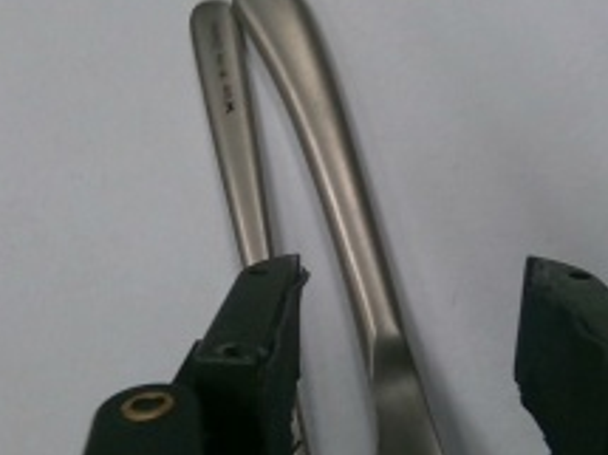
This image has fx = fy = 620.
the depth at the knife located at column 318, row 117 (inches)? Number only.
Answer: 6.2
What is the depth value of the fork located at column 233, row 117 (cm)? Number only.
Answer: 15.9
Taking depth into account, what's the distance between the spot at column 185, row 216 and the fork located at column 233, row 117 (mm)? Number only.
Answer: 28
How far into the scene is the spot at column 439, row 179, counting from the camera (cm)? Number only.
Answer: 15.1
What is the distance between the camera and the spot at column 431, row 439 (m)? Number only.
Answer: 0.125
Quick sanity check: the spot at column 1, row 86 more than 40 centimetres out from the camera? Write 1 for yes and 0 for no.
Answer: 0
